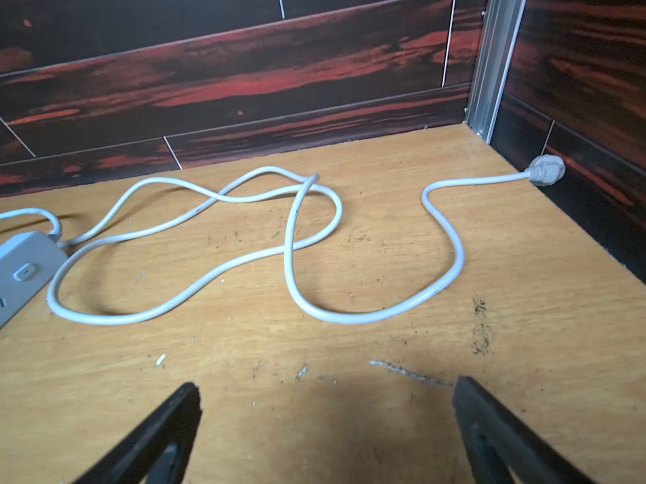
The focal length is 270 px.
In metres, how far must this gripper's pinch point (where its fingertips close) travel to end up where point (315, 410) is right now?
0.085

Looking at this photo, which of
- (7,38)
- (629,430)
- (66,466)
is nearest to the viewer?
(629,430)

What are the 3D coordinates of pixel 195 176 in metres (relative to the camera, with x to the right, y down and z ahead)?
(-0.196, -0.095, 0.412)

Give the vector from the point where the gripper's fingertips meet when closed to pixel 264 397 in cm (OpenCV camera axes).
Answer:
(-3.8, 4.4, 8.0)

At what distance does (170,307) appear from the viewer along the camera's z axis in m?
0.233

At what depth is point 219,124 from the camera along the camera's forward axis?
424 mm

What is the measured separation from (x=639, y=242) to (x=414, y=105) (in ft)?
0.982

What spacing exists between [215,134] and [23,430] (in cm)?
37.9

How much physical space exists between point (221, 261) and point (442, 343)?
0.676 feet

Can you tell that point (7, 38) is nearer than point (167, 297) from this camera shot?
No

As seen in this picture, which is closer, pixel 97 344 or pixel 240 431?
pixel 240 431

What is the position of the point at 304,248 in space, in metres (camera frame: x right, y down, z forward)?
(-0.018, 0.005, 0.267)

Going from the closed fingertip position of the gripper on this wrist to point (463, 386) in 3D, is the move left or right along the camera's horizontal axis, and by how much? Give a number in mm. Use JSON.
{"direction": "right", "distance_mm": 50}

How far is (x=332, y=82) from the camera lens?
1.288ft

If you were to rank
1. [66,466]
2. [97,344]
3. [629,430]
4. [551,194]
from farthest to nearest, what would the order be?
[551,194] > [97,344] > [66,466] > [629,430]

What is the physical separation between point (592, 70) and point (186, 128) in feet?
1.651

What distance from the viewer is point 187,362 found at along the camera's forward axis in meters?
0.200

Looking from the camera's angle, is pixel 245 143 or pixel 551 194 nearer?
pixel 551 194

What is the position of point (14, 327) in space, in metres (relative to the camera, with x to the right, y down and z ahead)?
(-0.284, 0.073, 0.247)

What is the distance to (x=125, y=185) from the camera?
424 mm

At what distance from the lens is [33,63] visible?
0.366 metres

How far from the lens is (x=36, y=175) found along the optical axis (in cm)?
46.9

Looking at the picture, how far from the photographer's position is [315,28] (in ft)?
1.154

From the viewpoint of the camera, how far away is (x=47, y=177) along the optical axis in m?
0.473

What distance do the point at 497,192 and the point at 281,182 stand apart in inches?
9.92

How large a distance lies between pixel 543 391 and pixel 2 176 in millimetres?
781

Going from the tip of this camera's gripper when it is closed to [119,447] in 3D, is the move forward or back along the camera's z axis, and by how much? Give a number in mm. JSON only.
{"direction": "back", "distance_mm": 24}
